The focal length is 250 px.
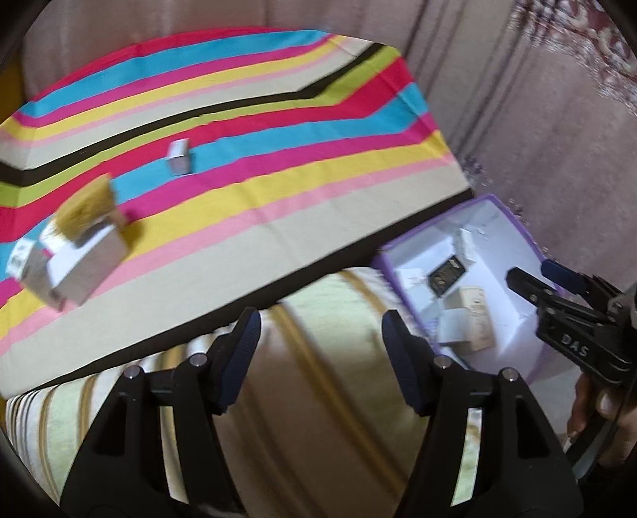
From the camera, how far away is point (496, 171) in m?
0.77

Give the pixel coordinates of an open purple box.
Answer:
[513,219]

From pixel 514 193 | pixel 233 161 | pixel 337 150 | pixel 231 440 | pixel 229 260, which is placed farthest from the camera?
pixel 514 193

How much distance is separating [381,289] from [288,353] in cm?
9.9

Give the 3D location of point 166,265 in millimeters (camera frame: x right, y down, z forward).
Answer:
(-138, 14, 187)

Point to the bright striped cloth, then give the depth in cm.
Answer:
(278, 119), 36.3 cm

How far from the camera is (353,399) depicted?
112mm

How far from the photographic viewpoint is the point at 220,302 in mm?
181

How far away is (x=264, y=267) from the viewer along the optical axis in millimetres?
207

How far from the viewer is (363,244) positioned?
24.3 cm

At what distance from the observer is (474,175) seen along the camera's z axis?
2.767 ft

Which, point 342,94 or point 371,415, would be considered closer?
point 371,415

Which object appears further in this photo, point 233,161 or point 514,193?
point 514,193

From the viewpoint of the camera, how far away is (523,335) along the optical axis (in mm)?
307

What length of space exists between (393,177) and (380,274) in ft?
0.54

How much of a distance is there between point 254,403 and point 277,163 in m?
0.26

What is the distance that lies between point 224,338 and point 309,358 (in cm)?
6.0

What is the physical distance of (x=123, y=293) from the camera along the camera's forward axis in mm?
162

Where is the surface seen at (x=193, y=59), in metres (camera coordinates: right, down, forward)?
(-0.293, -0.432, 0.375)

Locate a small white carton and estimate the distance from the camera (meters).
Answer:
(180,157), 0.231 meters
